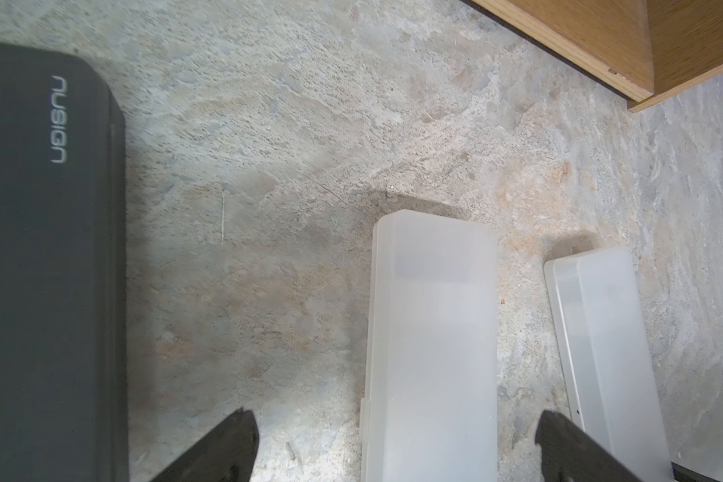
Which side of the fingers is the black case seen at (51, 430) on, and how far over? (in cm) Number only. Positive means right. -10.3
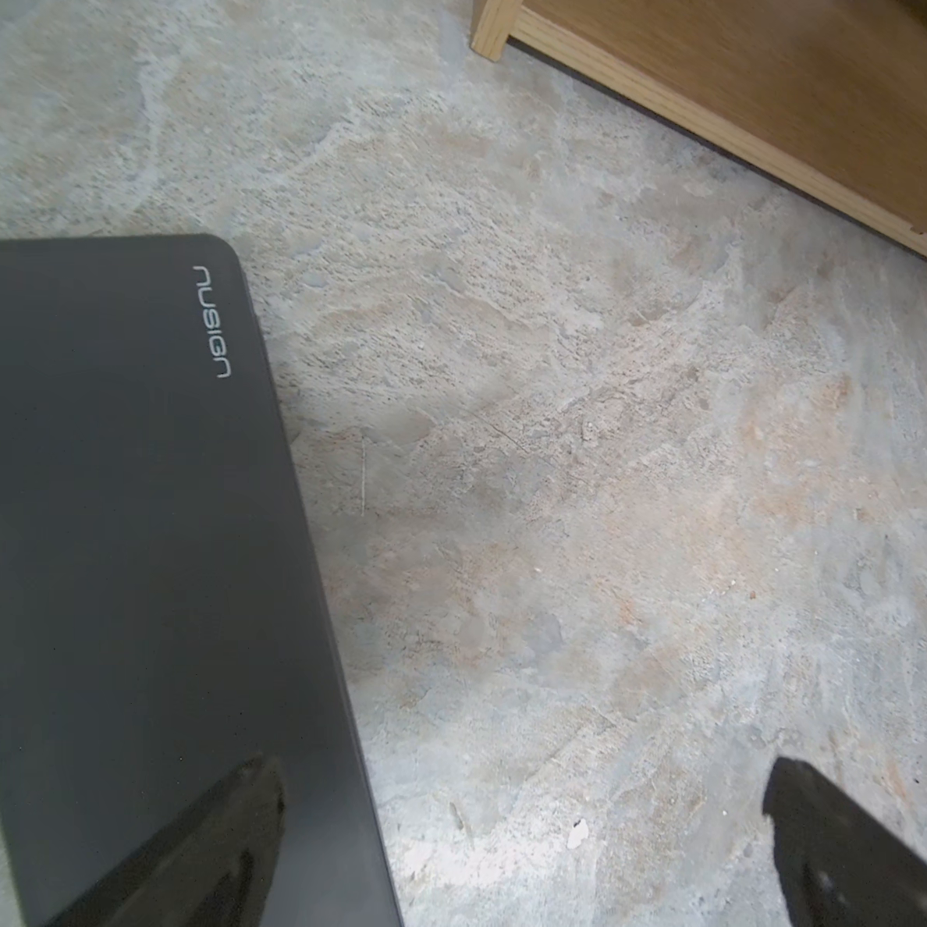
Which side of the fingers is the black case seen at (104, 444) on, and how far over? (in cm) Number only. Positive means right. -9.6
